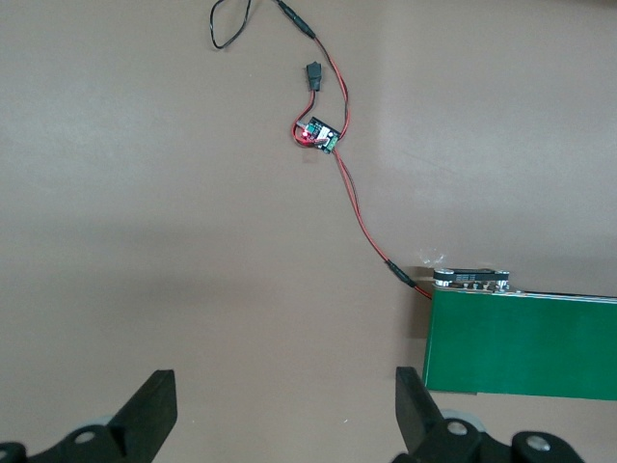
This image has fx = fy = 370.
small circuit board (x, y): (315, 134)
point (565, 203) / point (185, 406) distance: 69 centimetres.
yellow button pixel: Not in view.
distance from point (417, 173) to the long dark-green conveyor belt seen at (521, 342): 29 centimetres.
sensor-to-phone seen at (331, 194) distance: No phone in this image.
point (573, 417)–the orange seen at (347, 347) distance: Not found.
